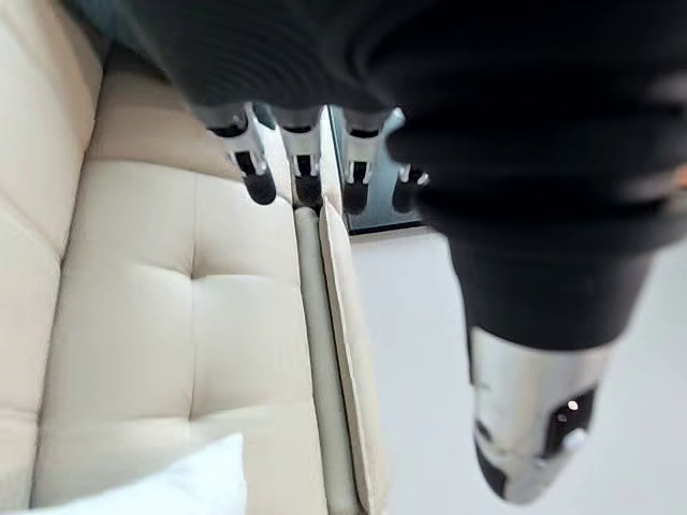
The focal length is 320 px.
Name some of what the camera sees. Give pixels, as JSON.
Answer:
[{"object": "cushion", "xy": [184, 484]}]

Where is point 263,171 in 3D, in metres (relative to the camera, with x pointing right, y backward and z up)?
(-0.043, -0.156, 0.047)

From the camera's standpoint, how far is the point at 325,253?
724 mm

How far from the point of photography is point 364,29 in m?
0.044

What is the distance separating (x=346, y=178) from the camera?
160 mm

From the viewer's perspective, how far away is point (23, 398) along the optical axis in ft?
1.163

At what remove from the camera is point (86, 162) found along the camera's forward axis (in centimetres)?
51.0

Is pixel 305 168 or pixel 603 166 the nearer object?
pixel 603 166

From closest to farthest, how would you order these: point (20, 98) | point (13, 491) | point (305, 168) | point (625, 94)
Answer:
point (625, 94) → point (305, 168) → point (13, 491) → point (20, 98)

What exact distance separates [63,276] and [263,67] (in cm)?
52.1

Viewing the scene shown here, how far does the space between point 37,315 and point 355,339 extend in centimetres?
48.5

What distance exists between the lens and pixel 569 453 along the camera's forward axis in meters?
0.075

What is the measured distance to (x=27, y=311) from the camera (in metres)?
0.386

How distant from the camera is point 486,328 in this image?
0.210 feet

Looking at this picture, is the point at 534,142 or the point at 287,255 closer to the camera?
the point at 534,142

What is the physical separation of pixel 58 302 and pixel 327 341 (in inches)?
16.56

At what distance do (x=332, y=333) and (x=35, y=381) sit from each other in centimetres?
43.8

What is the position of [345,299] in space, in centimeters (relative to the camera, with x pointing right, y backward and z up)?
(-1.5, -69.0, -6.9)
